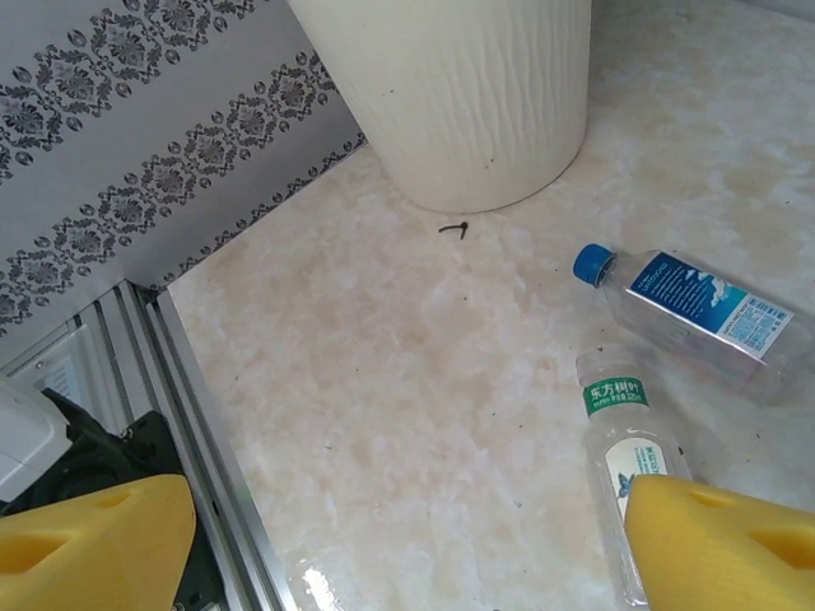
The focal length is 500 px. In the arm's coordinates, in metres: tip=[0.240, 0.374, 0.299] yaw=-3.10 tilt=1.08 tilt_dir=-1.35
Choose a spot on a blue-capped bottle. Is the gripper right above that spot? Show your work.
Blue-capped bottle: at (731, 331)
Going straight down, the gripper lands at: (548, 603)
Error right in the image ≈ 0.142 m
Error up in the image ≈ 0.142 m
Image right, in the arm's axes = (cos(yaw), sin(yaw)) = (cos(-3.10), sin(-3.10)) = (-0.999, -0.042)
Image up, in the arm's axes = (-sin(yaw), cos(yaw)) = (0.042, -0.999)
Move = error right × image right + error up × image up = 0.142 × (-0.999, -0.042) + 0.142 × (0.042, -0.999) = (-0.136, -0.148) m
Goal = tip + move = (0.240, 0.374) + (-0.136, -0.148) = (0.104, 0.226) m
Distance to move = √((-0.136)² + (-0.148)²) = 0.201 m
Lined up (within 0.02 m)? 0.201 ≥ 0.02, so no
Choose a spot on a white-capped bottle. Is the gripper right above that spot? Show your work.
White-capped bottle: at (629, 444)
Going straight down, the gripper lands at: (548, 603)
Error right in the image ≈ 0.065 m
Error up in the image ≈ 0.077 m
Image right, in the arm's axes = (cos(yaw), sin(yaw)) = (cos(-3.10), sin(-3.10)) = (-0.999, -0.042)
Image up, in the arm's axes = (-sin(yaw), cos(yaw)) = (0.042, -0.999)
Move = error right × image right + error up × image up = 0.065 × (-0.999, -0.042) + 0.077 × (0.042, -0.999) = (-0.062, -0.080) m
Goal = tip + move = (0.240, 0.374) + (-0.062, -0.080) = (0.178, 0.294) m
Distance to move = √((-0.062)² + (-0.080)²) = 0.101 m
Lined up (within 0.02 m)? 0.101 ≥ 0.02, so no
